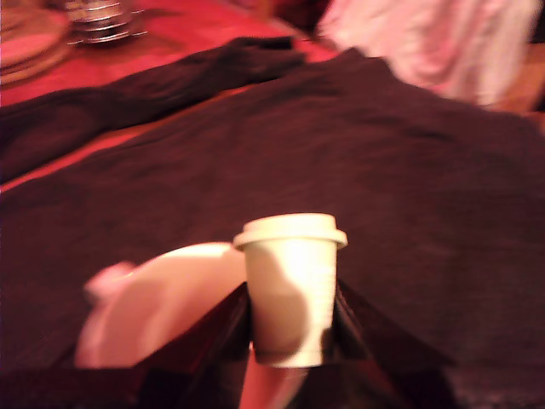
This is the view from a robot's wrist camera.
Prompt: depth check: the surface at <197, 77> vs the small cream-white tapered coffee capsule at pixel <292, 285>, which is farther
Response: The surface at <197, 77>

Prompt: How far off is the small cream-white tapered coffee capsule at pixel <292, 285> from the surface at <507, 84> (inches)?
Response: 19.4 in

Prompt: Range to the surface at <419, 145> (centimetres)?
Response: 33.4 cm

